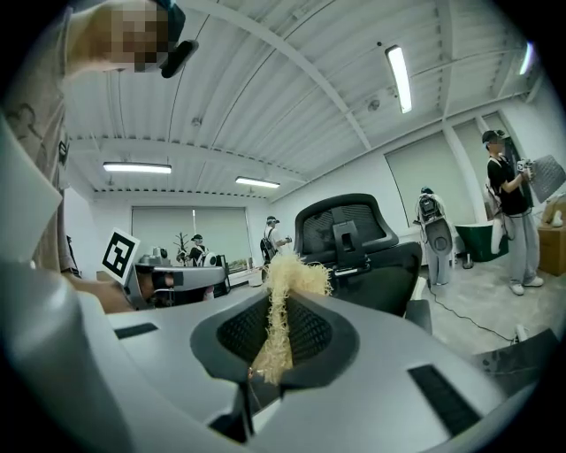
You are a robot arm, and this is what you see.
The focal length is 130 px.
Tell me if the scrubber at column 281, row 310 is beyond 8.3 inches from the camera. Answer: No.
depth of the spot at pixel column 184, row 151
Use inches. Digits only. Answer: 71
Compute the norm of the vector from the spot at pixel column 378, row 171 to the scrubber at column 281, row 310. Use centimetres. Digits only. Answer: 366
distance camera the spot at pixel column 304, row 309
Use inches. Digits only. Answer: 3
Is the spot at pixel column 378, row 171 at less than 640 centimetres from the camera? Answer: Yes.
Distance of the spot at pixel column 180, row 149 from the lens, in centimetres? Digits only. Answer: 177
